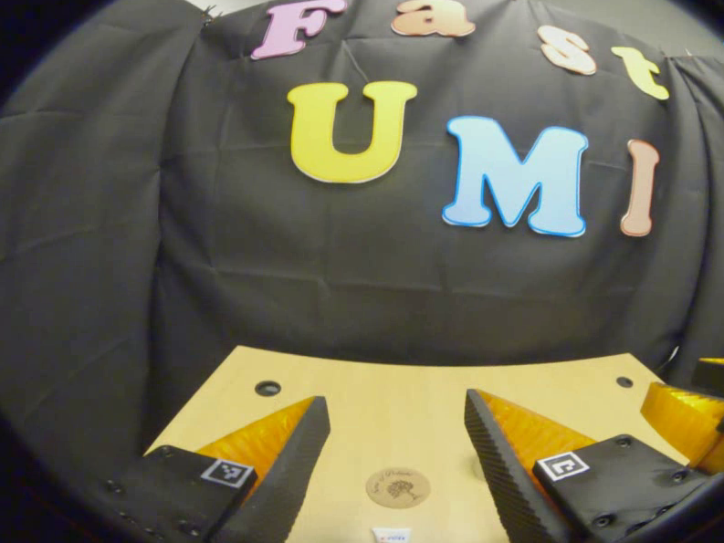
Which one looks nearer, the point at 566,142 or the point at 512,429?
the point at 512,429

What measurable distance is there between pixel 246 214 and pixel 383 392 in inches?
24.64

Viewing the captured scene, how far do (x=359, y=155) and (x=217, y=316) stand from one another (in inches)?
27.32

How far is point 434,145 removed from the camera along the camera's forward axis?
2.104 ft

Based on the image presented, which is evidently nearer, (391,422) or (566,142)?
(391,422)

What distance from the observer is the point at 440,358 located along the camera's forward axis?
0.796 m

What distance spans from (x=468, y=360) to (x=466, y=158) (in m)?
0.648

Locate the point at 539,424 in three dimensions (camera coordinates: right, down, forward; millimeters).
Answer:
(75, 78, 92)

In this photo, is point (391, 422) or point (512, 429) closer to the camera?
point (512, 429)

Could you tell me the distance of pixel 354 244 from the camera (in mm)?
731

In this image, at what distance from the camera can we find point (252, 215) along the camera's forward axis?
740 millimetres

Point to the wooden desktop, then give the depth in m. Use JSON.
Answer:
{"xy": [391, 388], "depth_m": 0.616}

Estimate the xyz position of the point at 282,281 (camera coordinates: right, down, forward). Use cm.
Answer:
(-22.1, 3.2, 78.2)

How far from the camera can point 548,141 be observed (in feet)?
1.930

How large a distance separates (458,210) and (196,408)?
80.0cm

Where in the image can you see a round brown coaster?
[398, 487]

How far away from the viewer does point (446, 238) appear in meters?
0.700

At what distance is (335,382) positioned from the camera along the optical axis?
0.629m

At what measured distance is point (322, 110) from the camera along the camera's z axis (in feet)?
2.118
